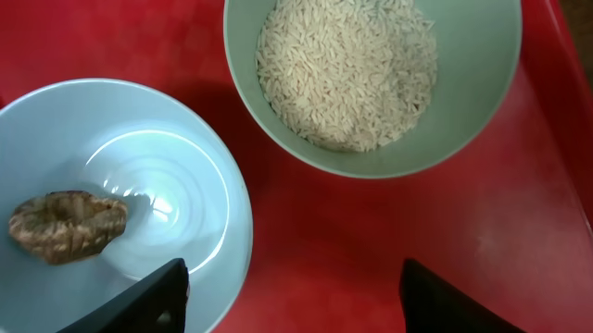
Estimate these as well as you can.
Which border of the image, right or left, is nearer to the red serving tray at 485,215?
Right
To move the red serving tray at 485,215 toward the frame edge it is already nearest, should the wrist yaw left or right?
Left
